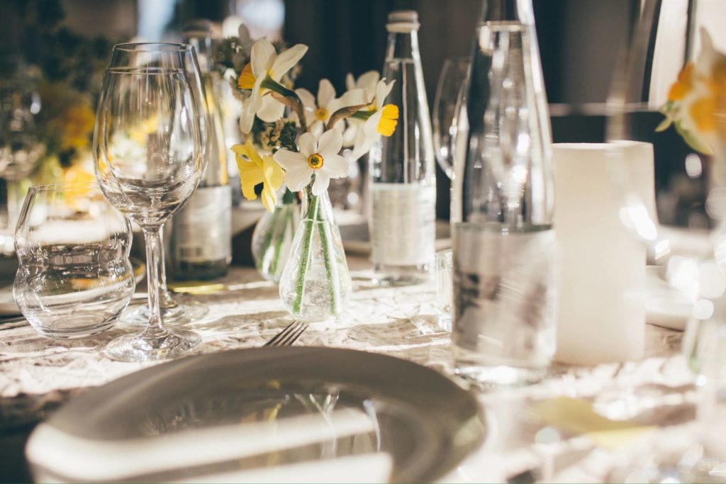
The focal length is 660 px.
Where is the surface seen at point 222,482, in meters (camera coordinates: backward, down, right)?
(-0.40, 0.15, -0.08)

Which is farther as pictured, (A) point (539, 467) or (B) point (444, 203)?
(B) point (444, 203)

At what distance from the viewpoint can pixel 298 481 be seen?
1.32ft

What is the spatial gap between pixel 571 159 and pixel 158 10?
5.78 meters

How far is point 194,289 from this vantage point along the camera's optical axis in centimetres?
92

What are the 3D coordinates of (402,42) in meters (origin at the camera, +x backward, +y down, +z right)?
(-0.99, -0.30, 0.06)

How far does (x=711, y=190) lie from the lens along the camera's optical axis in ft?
1.34

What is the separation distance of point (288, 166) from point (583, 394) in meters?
0.36

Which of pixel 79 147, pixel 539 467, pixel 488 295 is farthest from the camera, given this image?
pixel 79 147

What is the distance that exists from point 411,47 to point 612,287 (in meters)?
0.54

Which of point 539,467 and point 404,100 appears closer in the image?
point 539,467

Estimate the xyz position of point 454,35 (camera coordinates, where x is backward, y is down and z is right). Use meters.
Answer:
(-2.63, -0.83, 0.37)

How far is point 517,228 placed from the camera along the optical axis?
1.78 ft

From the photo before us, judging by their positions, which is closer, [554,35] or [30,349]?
[30,349]

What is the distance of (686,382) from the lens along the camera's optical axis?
1.82 feet

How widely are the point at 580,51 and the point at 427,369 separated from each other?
7.03 feet

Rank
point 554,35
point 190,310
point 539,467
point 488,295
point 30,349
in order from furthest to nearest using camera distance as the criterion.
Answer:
point 554,35, point 190,310, point 30,349, point 488,295, point 539,467

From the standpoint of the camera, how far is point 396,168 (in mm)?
988

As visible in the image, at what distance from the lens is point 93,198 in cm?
71

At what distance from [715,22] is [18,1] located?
187cm

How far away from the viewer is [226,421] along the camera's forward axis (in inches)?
19.2

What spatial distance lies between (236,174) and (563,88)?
1.61 metres

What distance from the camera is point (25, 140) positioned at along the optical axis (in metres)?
1.45
